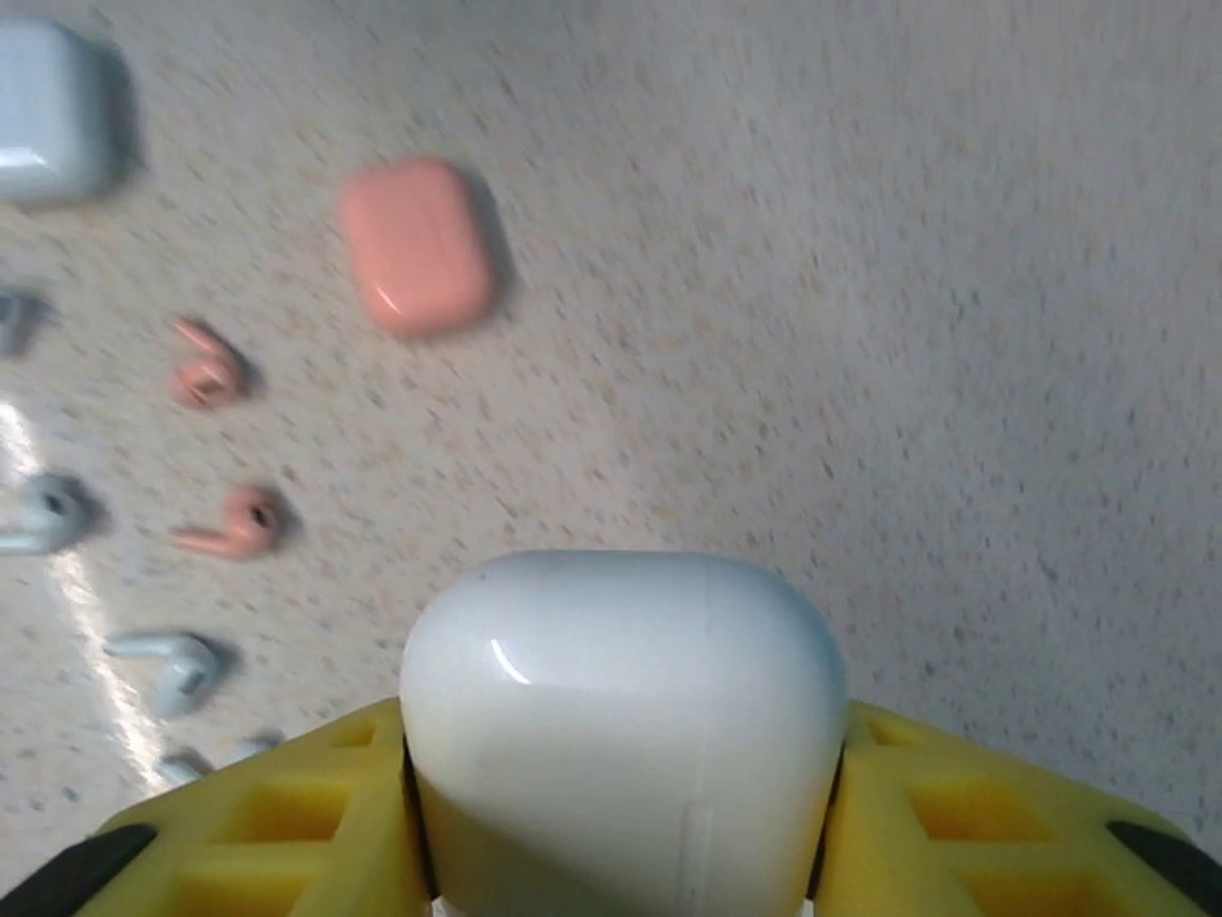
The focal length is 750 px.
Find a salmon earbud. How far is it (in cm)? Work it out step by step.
Location: (249, 535)
Opposite edges: (226, 501), (226, 558)
Size in the image = 558 - 501 = 57 px
True size ≈ 1.8 cm
Distance from the camera = focal length * true size / size in the image = 750 * 1.8 / 57 = 23.7 cm
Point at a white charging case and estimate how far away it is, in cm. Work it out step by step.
Location: (625, 717)
Opposite edges: (407, 734), (842, 734)
Size in the image = 842 - 407 = 435 px
True size ≈ 4.1 cm
Distance from the camera = focal length * true size / size in the image = 750 * 4.1 / 435 = 7.1 cm
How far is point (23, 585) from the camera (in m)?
0.224
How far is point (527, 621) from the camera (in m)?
0.068
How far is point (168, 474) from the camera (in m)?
0.236
